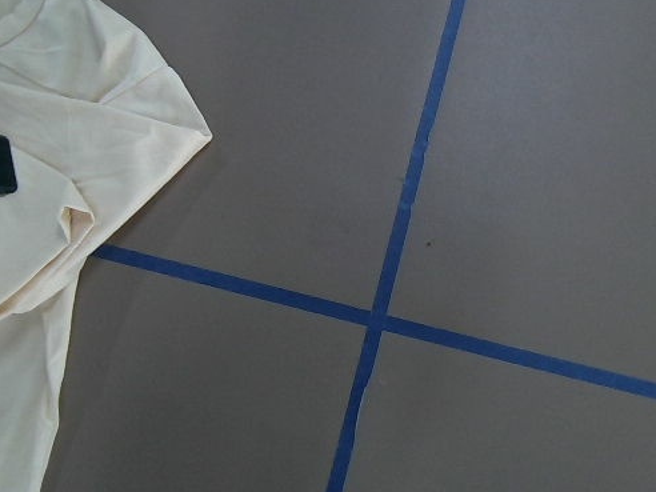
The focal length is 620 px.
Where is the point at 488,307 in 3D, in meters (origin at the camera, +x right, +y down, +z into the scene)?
(0.104, 0.040, 0.395)

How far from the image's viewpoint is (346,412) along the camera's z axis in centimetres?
38.6

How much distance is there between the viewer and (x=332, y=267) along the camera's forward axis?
15.89 inches

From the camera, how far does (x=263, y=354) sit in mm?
395

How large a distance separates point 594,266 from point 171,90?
308mm

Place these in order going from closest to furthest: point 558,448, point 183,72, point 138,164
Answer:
point 558,448 → point 138,164 → point 183,72

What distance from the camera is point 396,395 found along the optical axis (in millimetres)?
387

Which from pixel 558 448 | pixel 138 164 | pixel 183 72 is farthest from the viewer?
pixel 183 72

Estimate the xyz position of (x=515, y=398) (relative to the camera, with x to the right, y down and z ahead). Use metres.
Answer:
(0.117, 0.095, 0.384)

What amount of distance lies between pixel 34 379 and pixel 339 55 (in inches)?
11.47

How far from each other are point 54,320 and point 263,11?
9.93 inches

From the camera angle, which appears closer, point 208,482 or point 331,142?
point 208,482

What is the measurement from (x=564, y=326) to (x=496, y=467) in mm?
98

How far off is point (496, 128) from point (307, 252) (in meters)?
0.156

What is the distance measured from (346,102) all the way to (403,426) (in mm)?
218

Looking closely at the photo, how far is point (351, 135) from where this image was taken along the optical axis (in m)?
0.420

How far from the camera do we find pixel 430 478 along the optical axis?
37.7 cm

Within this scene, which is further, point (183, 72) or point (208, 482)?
point (183, 72)

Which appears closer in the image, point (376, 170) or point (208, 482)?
point (208, 482)

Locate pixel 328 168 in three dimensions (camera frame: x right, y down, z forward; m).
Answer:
(0.001, -0.052, 0.416)

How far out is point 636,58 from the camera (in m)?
0.424

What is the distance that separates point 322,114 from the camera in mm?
424

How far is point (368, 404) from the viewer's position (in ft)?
1.268
